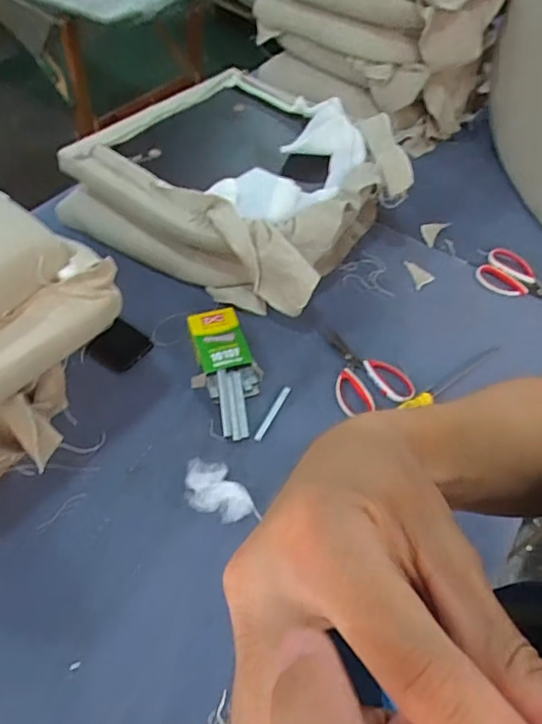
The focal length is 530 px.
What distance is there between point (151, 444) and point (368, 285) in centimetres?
48.7

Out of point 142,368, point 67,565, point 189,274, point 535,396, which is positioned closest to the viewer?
point 535,396

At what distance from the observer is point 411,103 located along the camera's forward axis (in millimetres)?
1195

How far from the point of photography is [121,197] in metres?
0.873

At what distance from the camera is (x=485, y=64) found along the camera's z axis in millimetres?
1213

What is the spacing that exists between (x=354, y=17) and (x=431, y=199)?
43.8cm

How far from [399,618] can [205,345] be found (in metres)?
0.704

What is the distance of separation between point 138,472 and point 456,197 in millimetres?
852

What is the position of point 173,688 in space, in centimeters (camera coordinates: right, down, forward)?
(-11.2, 37.8, 61.1)

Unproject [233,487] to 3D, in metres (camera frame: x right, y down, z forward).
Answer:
(-0.048, 0.161, 0.678)

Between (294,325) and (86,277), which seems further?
(294,325)

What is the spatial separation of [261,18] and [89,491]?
124.0cm

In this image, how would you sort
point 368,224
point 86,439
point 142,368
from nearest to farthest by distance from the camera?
point 86,439 → point 142,368 → point 368,224

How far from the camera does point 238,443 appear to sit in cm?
74.7

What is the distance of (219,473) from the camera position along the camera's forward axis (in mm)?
691

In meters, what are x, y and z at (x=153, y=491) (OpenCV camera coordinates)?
(-0.155, 0.171, 0.694)

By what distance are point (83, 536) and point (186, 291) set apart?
1.400 ft

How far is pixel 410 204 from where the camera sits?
1059 mm

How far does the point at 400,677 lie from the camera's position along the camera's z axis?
117 millimetres

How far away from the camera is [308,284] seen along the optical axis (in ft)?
2.585

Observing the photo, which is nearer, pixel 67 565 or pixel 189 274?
pixel 67 565

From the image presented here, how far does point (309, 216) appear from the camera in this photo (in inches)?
32.22

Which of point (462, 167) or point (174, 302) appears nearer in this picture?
point (174, 302)
